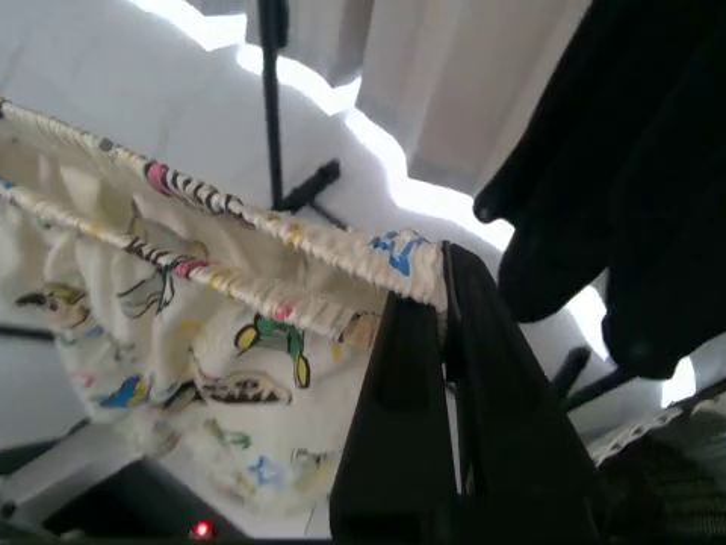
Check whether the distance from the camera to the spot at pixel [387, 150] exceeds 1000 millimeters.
yes
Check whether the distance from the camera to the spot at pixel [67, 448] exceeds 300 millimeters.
yes
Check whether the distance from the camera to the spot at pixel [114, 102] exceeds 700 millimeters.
yes
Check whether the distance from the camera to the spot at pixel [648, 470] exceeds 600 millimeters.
yes
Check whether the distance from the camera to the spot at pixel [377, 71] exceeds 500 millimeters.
yes
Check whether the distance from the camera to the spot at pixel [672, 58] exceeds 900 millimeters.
no
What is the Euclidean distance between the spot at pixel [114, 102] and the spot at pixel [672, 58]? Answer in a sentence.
The spot at pixel [114, 102] and the spot at pixel [672, 58] sit about 1200 millimeters from each other.
